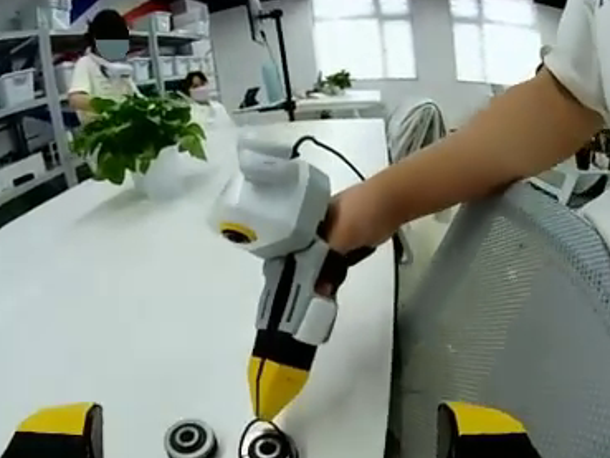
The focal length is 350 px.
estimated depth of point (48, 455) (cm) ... 6
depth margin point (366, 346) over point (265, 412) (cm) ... 12
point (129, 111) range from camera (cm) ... 77
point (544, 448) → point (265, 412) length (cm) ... 19
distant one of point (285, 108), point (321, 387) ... point (285, 108)
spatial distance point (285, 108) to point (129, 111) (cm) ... 148
